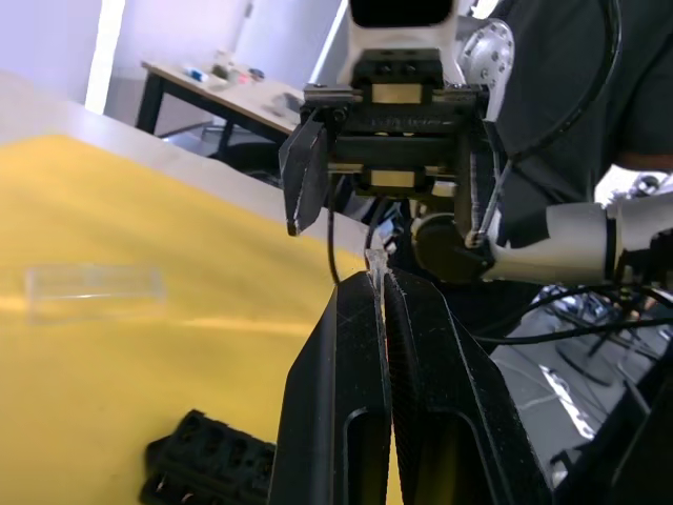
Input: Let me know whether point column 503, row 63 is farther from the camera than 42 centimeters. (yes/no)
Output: no
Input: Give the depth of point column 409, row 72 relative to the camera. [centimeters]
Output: 16.5 centimeters
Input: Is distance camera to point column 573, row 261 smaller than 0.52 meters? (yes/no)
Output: yes
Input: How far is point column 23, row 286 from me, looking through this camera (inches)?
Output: 12.3 inches
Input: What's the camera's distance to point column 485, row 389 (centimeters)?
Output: 6.0 centimeters
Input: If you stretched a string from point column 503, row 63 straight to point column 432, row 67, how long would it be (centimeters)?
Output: 14.6 centimeters
